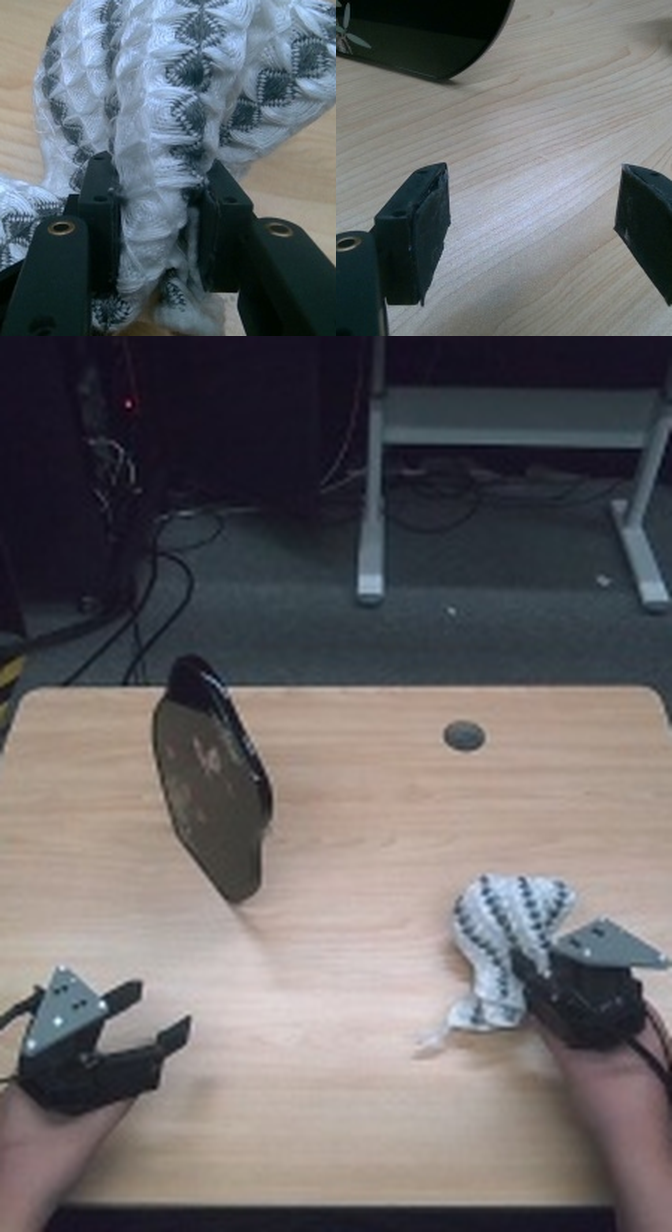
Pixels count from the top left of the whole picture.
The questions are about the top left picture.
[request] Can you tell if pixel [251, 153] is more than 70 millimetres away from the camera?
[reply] yep
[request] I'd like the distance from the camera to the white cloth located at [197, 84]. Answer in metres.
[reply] 0.069 metres
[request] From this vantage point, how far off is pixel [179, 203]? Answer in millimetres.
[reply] 73 millimetres
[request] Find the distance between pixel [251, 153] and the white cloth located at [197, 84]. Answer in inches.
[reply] 1.5 inches
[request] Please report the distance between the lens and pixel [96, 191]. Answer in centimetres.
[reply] 7.4 centimetres
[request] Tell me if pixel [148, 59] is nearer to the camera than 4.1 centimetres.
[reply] nope
